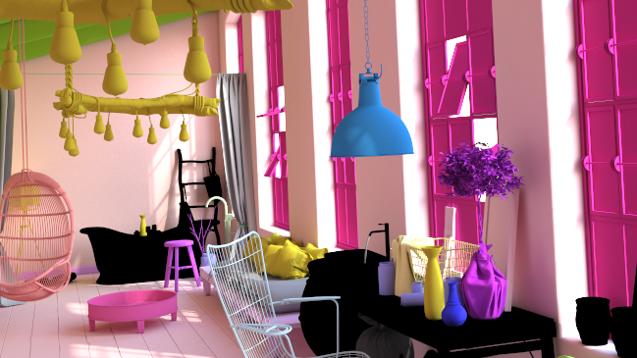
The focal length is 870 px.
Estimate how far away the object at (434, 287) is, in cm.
470.0
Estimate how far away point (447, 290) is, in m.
4.758
